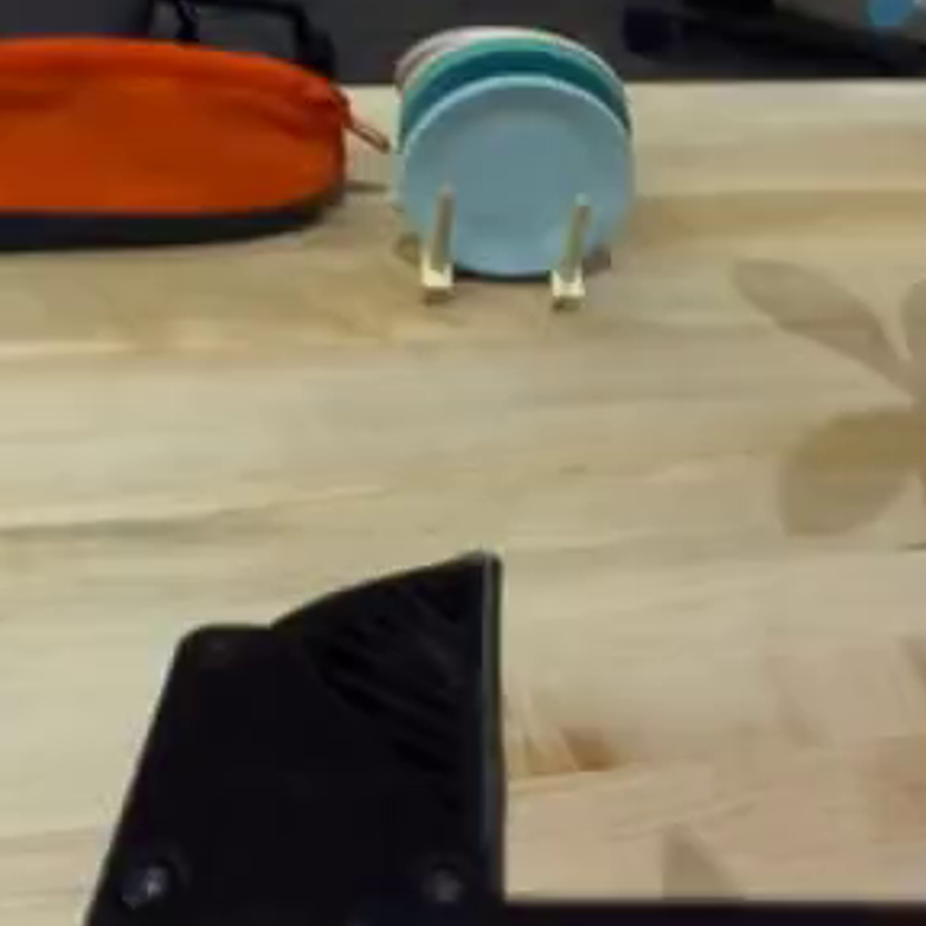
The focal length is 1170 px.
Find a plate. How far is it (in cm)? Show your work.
Position in the image: (519, 139)
Opposite edges: (403, 175), (631, 175)
Span in pixels = 631 - 403 = 228 px
Actual span ≈ 11.0 cm
Depth = focal length × actual span / span in pixels = 1170 × 11.0 / 228 = 56.4 cm
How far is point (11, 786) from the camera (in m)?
0.47
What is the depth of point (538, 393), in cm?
59.2
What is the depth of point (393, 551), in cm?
54.1
